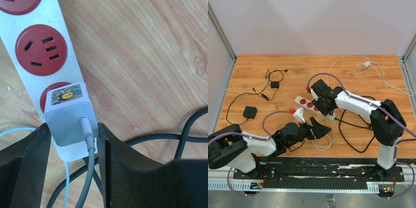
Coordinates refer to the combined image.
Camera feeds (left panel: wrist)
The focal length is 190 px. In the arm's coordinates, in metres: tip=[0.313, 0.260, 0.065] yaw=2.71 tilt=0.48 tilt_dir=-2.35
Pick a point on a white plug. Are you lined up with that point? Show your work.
White plug: pixel (68, 114)
Spot straight below the gripper: (73, 127)
Gap right in the image: about -0.006 m
Gap up in the image: about 0.022 m
Image right, in the arm's axes = (cos(yaw), sin(yaw)) = (cos(2.71), sin(2.71)) = (-0.908, 0.418)
Image up, in the arm's axes = (-sin(yaw), cos(yaw)) = (-0.418, -0.908)
Move = gap right * image right + gap up * image up = -0.006 * (-0.908, 0.418) + 0.022 * (-0.418, -0.908) = (-0.004, -0.022) m
New position = tip + move = (0.313, 0.260) + (-0.004, -0.022) = (0.309, 0.238) m
Length of the move = sqrt((-0.004)^2 + (-0.022)^2) = 0.022 m
Lined up (within 0.02 m)? 0.022 >= 0.02, so no
